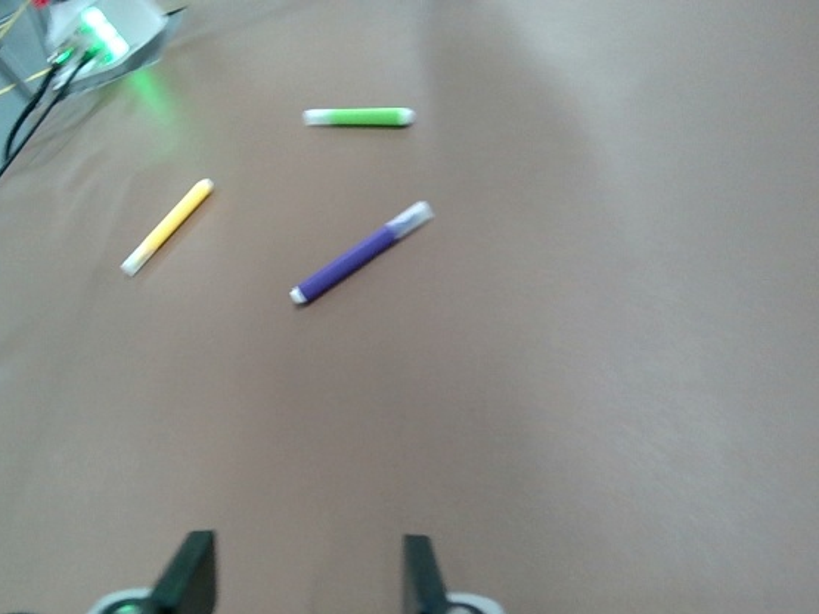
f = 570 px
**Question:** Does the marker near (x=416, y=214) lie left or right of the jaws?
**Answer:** My answer: right.

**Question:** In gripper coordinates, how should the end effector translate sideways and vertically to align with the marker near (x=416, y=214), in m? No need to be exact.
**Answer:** The gripper should go 0.07 m to the right and 0.14 m up.

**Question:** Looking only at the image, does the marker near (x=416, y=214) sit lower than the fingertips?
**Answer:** No.

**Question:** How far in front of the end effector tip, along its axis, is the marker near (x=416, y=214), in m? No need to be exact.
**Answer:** Roughly 0.32 m.

